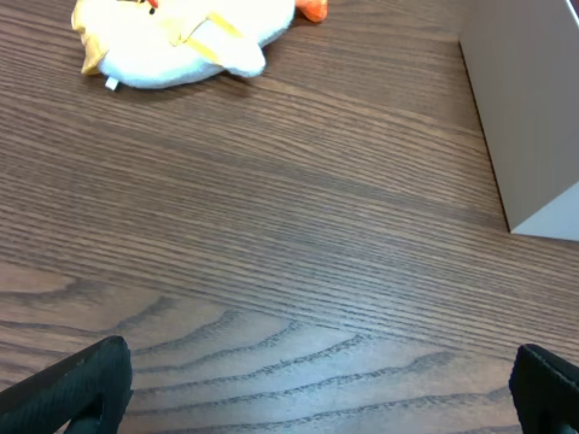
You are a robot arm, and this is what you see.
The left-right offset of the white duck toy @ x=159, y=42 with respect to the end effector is 0.090 m left.
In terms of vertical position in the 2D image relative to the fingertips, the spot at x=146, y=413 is further down.
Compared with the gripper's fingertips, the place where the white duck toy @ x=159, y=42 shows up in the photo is higher.
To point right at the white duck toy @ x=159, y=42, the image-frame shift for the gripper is up.
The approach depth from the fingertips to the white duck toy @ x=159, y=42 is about 0.163 m.
